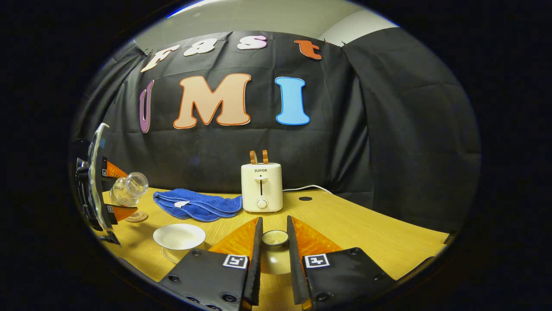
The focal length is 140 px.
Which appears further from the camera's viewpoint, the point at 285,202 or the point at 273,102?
the point at 273,102

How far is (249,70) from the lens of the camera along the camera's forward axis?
23.28 inches

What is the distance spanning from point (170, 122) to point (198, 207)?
1.572 feet

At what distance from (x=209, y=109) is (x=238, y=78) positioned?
0.24 meters

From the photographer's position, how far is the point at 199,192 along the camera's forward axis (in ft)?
1.98

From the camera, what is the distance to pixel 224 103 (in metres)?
0.57

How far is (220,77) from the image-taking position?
55.6 centimetres

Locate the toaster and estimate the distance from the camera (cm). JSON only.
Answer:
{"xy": [261, 186], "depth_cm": 41.2}

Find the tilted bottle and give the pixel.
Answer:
(128, 189)

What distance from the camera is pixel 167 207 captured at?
327mm

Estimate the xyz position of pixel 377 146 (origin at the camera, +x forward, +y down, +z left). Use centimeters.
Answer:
(56.8, -7.2, -52.1)

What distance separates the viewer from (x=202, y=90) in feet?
1.71

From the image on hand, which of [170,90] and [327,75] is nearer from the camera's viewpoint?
[170,90]

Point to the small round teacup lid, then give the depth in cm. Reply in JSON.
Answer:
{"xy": [275, 238], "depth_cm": 10.1}

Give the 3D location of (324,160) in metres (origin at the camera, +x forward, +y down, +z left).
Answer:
(0.670, 0.008, -0.244)

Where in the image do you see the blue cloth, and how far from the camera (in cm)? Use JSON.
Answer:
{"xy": [198, 205], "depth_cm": 36.6}

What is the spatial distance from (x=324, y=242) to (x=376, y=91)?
2.728ft

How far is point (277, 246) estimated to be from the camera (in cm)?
9.1

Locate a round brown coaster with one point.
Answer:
(136,217)

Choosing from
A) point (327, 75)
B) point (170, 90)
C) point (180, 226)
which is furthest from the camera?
point (327, 75)

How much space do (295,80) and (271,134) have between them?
0.38 m

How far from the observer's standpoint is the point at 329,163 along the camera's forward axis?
676 mm
